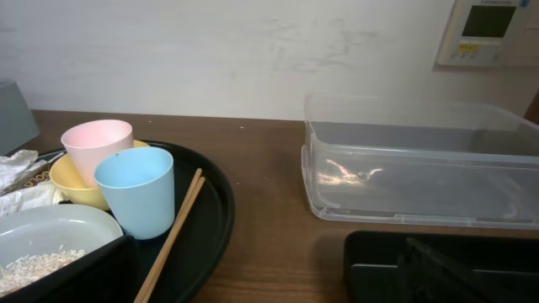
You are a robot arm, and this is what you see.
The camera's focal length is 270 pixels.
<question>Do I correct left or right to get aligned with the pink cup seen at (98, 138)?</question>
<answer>Left, judging by the image.</answer>
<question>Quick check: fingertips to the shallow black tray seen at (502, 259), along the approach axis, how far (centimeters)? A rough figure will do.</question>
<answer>Estimated 14 centimeters.</answer>
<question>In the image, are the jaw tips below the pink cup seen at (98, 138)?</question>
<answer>Yes.</answer>
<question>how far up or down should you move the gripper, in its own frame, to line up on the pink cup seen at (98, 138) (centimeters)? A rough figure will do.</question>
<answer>In the tool frame, the vertical correction needed to align with the pink cup seen at (98, 138) is 6 centimeters down.</answer>
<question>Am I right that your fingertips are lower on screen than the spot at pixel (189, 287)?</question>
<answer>No.</answer>
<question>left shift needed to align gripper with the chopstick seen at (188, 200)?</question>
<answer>Yes</answer>
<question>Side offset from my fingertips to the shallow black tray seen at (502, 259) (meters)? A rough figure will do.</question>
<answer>That's 0.24 meters to the right.</answer>
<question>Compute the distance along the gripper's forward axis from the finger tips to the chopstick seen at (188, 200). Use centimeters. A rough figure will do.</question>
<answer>22 centimeters.</answer>
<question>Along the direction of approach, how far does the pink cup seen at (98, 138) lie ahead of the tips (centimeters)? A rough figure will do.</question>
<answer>Close to 26 centimeters.</answer>
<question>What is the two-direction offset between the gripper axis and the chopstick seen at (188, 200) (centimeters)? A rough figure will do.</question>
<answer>The gripper should go 10 centimeters to the left and 13 centimeters down.</answer>
